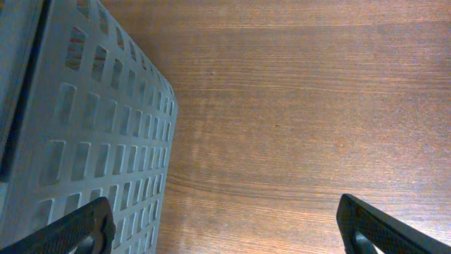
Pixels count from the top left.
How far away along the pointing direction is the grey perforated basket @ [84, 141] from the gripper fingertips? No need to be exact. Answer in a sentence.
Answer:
In the pointing direction, the distance still to close between the jaws and the grey perforated basket @ [84, 141] is 72 millimetres.
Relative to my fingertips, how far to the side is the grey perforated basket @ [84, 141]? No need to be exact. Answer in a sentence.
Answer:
Laterally, the grey perforated basket @ [84, 141] lies away from the gripper tips by 101 millimetres to the left.
